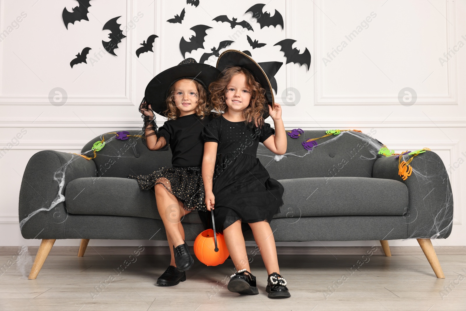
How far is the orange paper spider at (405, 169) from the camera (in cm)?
158.7
